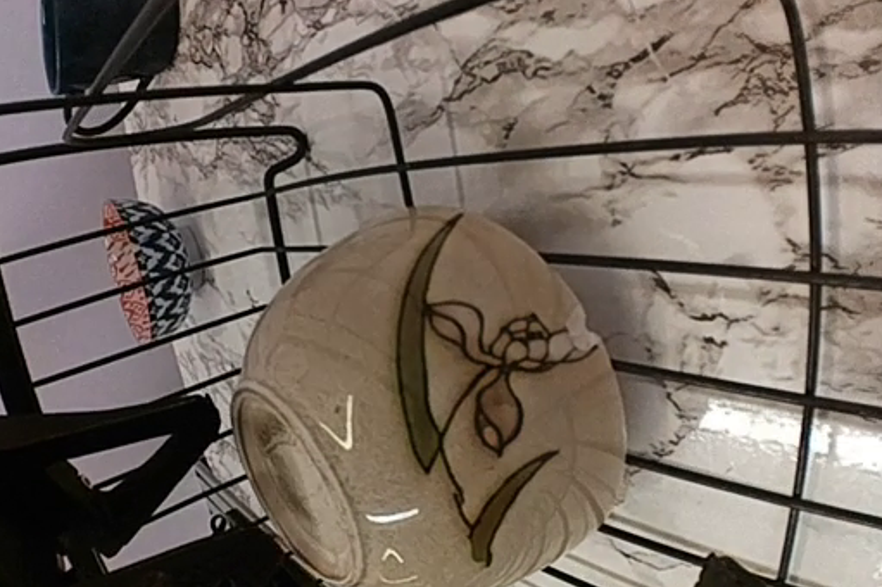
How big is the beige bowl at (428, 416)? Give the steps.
True span ≈ 9.5 cm
Edge pixels: (333, 245), (518, 579)
Apparent span = sqrt((518 - 333)^2 + (579 - 245)^2) = 382 px
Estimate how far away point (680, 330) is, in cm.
14.6
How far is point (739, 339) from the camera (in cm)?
13.3
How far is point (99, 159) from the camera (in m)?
0.57
